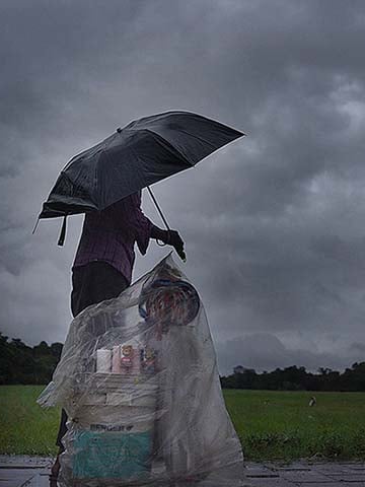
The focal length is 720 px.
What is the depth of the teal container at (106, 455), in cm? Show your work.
Endpoints: (71, 456), (151, 456)
Physical size ≈ 29.9 cm
Size in pixels = 151 − 71 = 80 px
Depth = focal length × physical size ÷ size in pixels = 720 × 29.9 ÷ 80 = 269.1 cm
